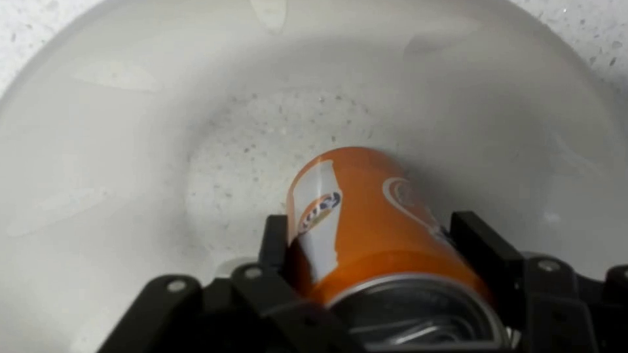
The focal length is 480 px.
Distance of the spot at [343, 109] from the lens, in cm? 20.8 cm
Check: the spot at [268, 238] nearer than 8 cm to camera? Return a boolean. false
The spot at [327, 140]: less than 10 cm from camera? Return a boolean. false
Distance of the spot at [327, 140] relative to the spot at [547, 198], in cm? 10.5 cm
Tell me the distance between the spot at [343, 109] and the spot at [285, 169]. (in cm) 3.7 cm
